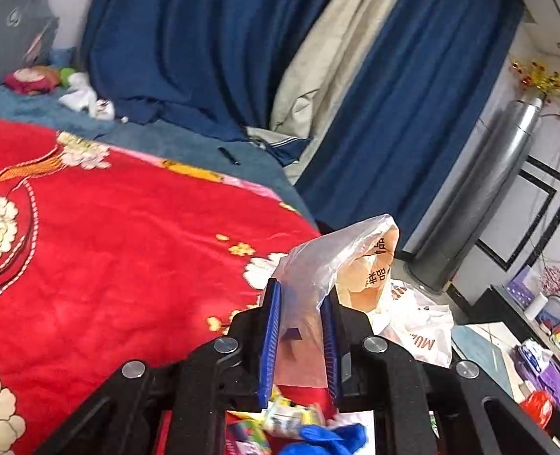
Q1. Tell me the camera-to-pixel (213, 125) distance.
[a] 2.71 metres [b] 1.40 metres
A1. b

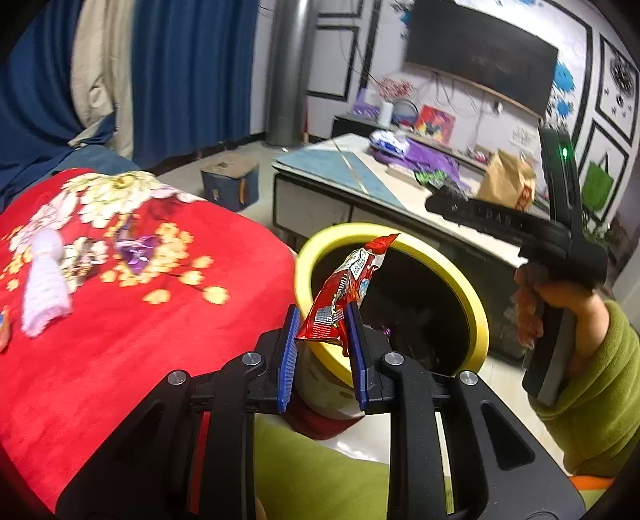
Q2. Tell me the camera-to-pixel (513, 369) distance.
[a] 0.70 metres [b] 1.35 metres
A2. a

